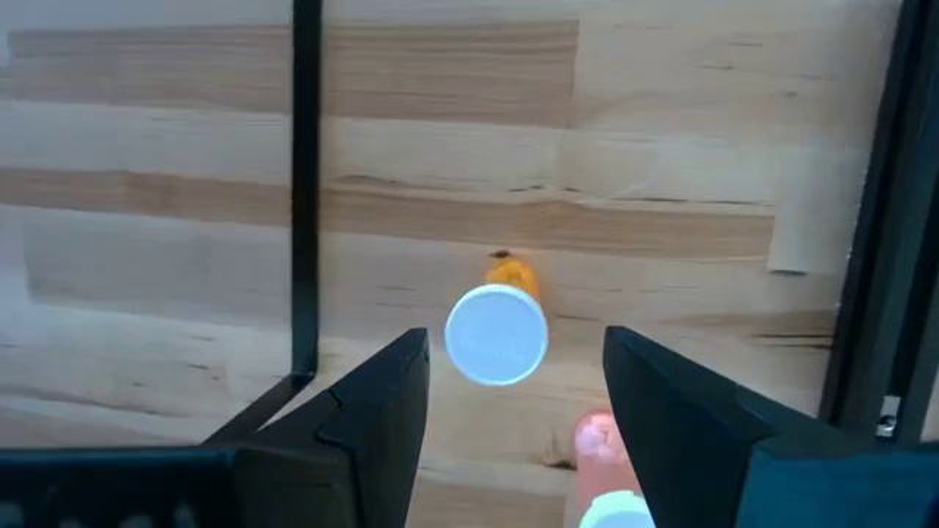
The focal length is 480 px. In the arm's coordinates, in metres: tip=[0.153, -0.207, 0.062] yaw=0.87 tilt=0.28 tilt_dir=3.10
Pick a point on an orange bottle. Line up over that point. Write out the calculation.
Orange bottle: pixel (498, 332)
Going straight down, the gripper lands at: (527, 331)
Gap right in the picture ≈ -0.007 m
Gap up in the picture ≈ -0.001 m
Picture right, in the arm's axes = (cos(yaw), sin(yaw)) = (cos(0.87), sin(0.87)) = (0.645, 0.764)
Picture up, in the arm's axes = (-sin(yaw), cos(yaw)) = (-0.764, 0.645)
Move = gap right × picture right + gap up × picture up = -0.007 × (0.645, 0.764) + (-0.001) × (-0.764, 0.645) = (-0.004, -0.006) m
Goal = tip + move = (0.153, -0.207) + (-0.004, -0.006) = (0.149, -0.213) m
Distance to move = √((-0.004)² + (-0.006)²) = 0.007 m
Lined up before moving (within 0.02 m)? 0.007 < 0.02, so yes
